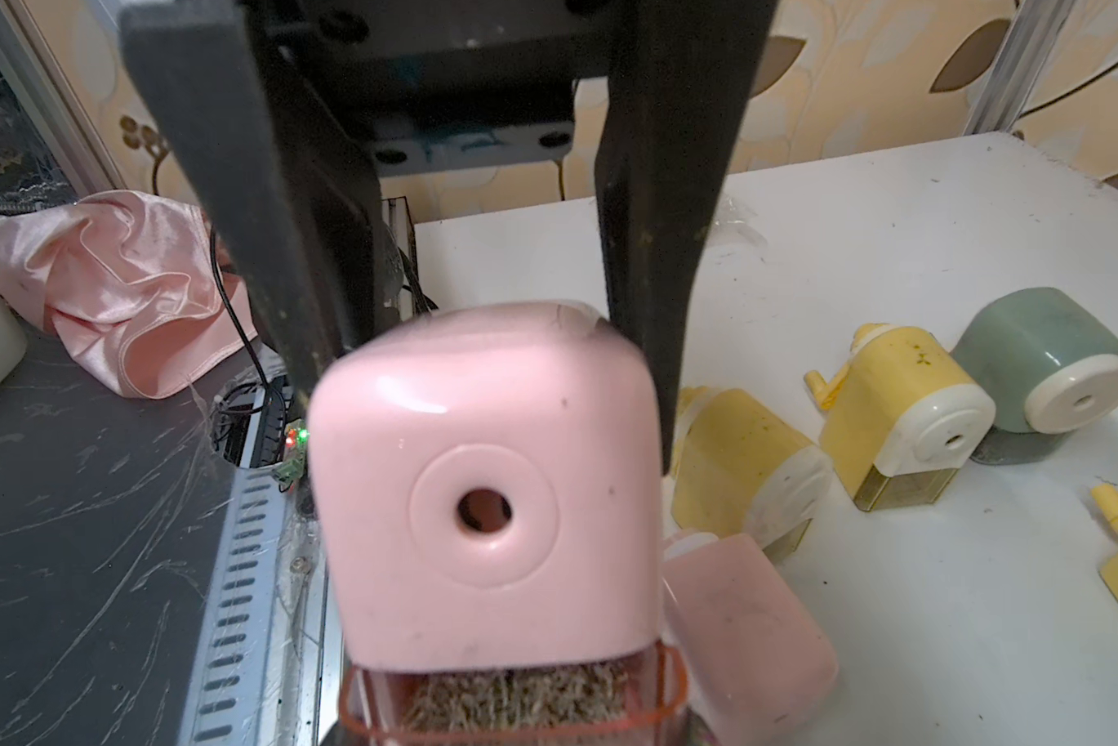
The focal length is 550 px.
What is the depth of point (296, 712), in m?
0.274
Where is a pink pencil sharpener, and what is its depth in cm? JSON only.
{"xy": [484, 453], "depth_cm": 7.7}
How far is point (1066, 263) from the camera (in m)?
0.469
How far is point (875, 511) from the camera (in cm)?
32.6
